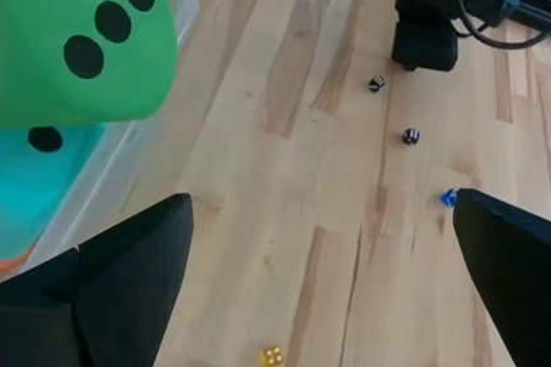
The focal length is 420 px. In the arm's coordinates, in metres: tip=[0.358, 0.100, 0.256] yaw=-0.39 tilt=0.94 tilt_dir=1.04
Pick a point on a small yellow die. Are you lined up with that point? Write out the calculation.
Small yellow die: at (272, 357)
Spot straight below the gripper: (243, 344)
Offset right in the image ≈ 0.023 m
Offset up in the image ≈ -0.009 m
Image right, in the arm's axes = (cos(yaw), sin(yaw)) = (cos(-0.39), sin(-0.39)) = (0.925, -0.380)
Image up, in the arm's axes = (-sin(yaw), cos(yaw)) = (0.380, 0.925)
Move = offset right × image right + offset up × image up = 0.023 × (0.925, -0.380) + (-0.009) × (0.380, 0.925) = (0.018, -0.017) m
New position = tip + move = (0.358, 0.100) + (0.018, -0.017) = (0.376, 0.083) m
Distance to move = √(0.018² + (-0.017)²) = 0.025 m
Lined up (within 0.02 m)? 0.025 ≥ 0.02, so no
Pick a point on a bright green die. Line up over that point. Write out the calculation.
Bright green die: at (51, 31)
Spot straight below the gripper: (243, 344)
Offset right in the image ≈ -0.094 m
Offset up in the image ≈ 0.069 m
Image right, in the arm's axes = (cos(yaw), sin(yaw)) = (cos(-0.39), sin(-0.39)) = (0.925, -0.380)
Image up, in the arm's axes = (-sin(yaw), cos(yaw)) = (0.380, 0.925)
Move = offset right × image right + offset up × image up = -0.094 × (0.925, -0.380) + 0.069 × (0.380, 0.925) = (-0.061, 0.100) m
New position = tip + move = (0.358, 0.100) + (-0.061, 0.100) = (0.297, 0.200) m
Distance to move = √((-0.061)² + 0.100²) = 0.117 m
Lined up before moving (within 0.02 m)? 0.117 ≥ 0.02, so no
